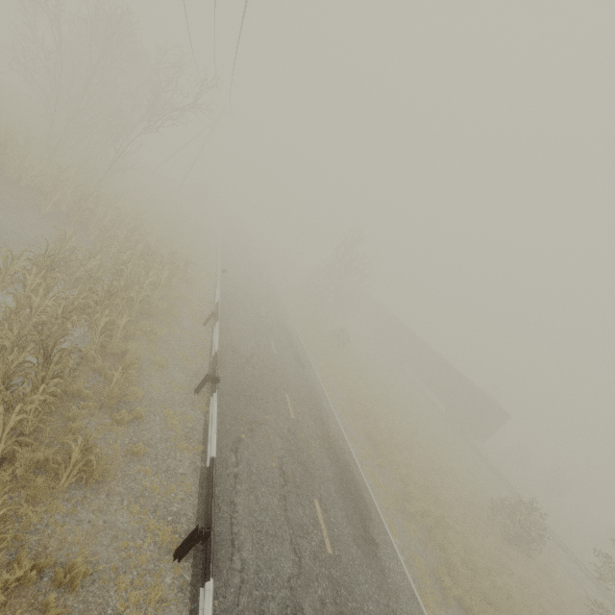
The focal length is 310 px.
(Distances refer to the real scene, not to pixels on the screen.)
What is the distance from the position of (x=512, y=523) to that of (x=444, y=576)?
10.9m

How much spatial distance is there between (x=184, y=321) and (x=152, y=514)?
28.6 feet

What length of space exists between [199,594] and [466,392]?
3359 centimetres

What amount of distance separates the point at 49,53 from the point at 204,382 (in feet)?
74.1

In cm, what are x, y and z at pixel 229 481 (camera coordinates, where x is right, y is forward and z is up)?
(-206, 808, -458)

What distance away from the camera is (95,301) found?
30.3 feet

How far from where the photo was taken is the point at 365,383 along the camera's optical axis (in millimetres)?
24797

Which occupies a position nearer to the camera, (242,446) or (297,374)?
(242,446)

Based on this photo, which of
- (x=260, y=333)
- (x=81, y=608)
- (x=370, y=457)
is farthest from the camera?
(x=260, y=333)

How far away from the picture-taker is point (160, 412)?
871 centimetres

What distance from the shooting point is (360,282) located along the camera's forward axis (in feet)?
111

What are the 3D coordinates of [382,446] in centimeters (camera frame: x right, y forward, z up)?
(395, 1609, -727)

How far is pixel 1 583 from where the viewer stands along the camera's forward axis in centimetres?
409

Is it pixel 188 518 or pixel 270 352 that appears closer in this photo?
pixel 188 518

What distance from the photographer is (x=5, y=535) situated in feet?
14.7

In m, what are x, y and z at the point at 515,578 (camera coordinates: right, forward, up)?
(9.79, 14.48, -12.73)

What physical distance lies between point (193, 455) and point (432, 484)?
14440 millimetres

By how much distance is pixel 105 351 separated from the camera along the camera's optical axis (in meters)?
9.34

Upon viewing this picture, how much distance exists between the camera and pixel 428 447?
2284 cm

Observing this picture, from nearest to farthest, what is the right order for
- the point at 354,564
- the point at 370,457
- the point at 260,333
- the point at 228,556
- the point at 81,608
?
1. the point at 81,608
2. the point at 228,556
3. the point at 354,564
4. the point at 370,457
5. the point at 260,333

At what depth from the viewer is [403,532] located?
467 inches

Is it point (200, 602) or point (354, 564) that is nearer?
point (200, 602)
